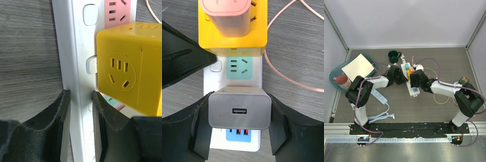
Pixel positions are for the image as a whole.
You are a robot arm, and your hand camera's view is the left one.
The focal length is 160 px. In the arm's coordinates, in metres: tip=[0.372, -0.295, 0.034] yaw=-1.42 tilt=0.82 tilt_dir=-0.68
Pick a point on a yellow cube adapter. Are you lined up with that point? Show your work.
Yellow cube adapter: at (135, 74)
Where the gripper would land, going straight down: (80, 93)
Gap right in the picture: about 0.012 m
Gap up in the picture: about 0.032 m
Picture right, in the arm's axes = (cos(yaw), sin(yaw)) = (cos(-1.42), sin(-1.42)) = (0.150, -0.989)
Picture up, in the arm's axes = (-sin(yaw), cos(yaw)) = (0.989, 0.150)
Move = gap right * picture right + gap up * picture up = 0.012 * (0.150, -0.989) + 0.032 * (0.989, 0.150) = (0.033, -0.007) m
Target = tip + move = (0.372, -0.295) + (0.033, -0.007) = (0.405, -0.302) m
Length of the move = sqrt(0.033^2 + (-0.007)^2) = 0.034 m
Lined up (within 0.02 m)? 0.034 >= 0.02, so no
